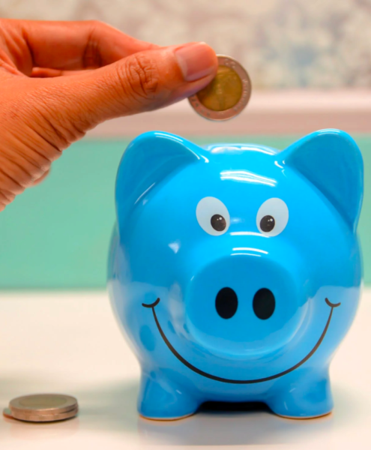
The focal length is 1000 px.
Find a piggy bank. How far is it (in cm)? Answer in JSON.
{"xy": [237, 269], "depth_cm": 33.5}
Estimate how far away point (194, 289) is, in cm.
33.6
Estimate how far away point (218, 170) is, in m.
0.357
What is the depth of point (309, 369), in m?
0.365
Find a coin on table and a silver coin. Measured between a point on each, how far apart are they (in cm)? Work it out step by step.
Coin on table: at (43, 407), depth: about 37.5 cm
Silver coin: at (40, 416), depth: about 37.2 cm
Offset across the image: about 0.3 cm
Depth offset = 37.5 - 37.2 = 0.3 cm
Straight-line distance = sqrt(offset across the image^2 + depth offset^2) = sqrt(0.3^2 + 0.3^2) = 0.4 cm
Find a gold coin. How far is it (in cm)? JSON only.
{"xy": [223, 91], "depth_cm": 39.7}
